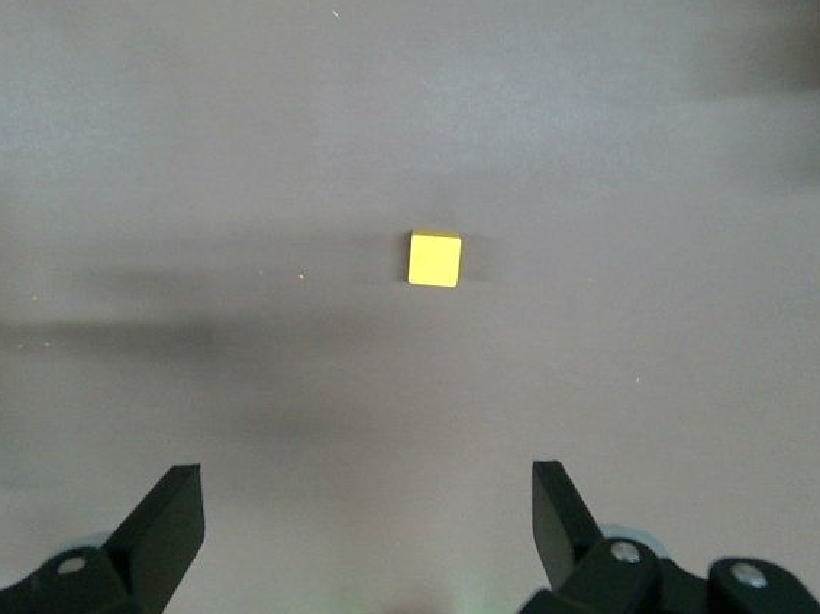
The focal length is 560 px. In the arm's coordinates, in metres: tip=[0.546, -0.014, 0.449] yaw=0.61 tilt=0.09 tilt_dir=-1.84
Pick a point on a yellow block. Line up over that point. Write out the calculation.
Yellow block: at (433, 259)
Spot straight below the gripper: (417, 258)
Offset right in the image ≈ 0.017 m
Offset up in the image ≈ -0.001 m
Image right, in the arm's axes = (cos(yaw), sin(yaw)) = (cos(0.61), sin(0.61)) = (0.820, 0.573)
Image up, in the arm's axes = (-sin(yaw), cos(yaw)) = (-0.573, 0.820)
Move = offset right × image right + offset up × image up = 0.017 × (0.820, 0.573) + (-0.001) × (-0.573, 0.820) = (0.015, 0.009) m
Goal = tip + move = (0.546, -0.014) + (0.015, 0.009) = (0.561, -0.005) m
Distance to move = √(0.015² + 0.009²) = 0.017 m
Lined up to begin with (within 0.02 m)? 0.017 < 0.02, so yes
